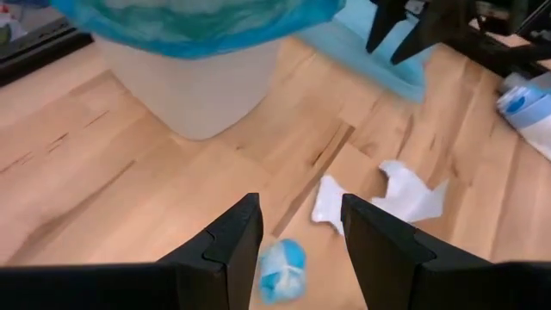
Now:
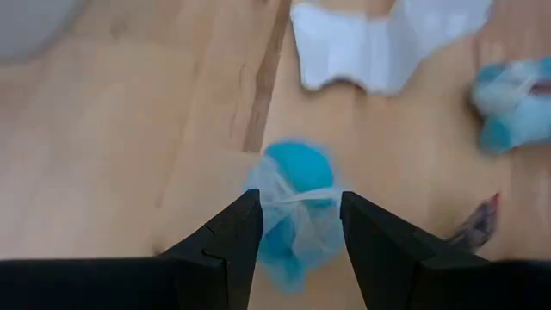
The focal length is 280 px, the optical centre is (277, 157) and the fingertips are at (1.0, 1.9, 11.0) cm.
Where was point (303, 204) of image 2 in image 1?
[288, 270]
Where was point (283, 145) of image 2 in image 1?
[290, 243]
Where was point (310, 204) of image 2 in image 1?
[290, 271]
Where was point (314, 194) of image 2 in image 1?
[294, 268]
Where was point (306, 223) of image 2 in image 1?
[285, 278]
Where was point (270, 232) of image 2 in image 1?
[267, 276]
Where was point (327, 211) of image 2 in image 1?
[297, 277]
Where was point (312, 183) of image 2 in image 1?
[295, 263]
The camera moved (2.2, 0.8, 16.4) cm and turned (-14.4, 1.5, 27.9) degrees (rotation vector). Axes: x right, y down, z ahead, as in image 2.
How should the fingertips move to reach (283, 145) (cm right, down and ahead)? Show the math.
Match in image 1: (290, 243)
Lens distortion: small, but there's too little parallax to triangulate reliably
Estimated depth ≈ 12.3 cm
Right of the camera = (x - centre x) * depth / focal length = (283 - 277) * 12.3 / 280 = 0.3 cm
Down from the camera = (y - centre y) * depth / focal length = (145 - 157) * 12.3 / 280 = -0.5 cm
From the fingertips = (right, down, depth) - fingertips = (0.3, -0.5, 12.3) - (1.0, 1.9, 11.0) = (-0.7, -2.4, 1.3) cm
Would the fingertips close on that exact spot? no
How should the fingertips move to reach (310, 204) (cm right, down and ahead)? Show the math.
Match in image 1: (290, 271)
Lens distortion: small, but there's too little parallax to triangulate reliably
Estimated depth ≈ 11.0 cm
Right of the camera = (x - centre x) * depth / focal length = (310 - 277) * 11.0 / 280 = 1.3 cm
Down from the camera = (y - centre y) * depth / focal length = (204 - 157) * 11.0 / 280 = 1.8 cm
From the fingertips = (right, down, depth) - fingertips = (1.3, 1.8, 11.0) - (1.0, 1.9, 11.0) = (0.3, -0.1, 0.0) cm
Would the fingertips close on that exact spot? yes
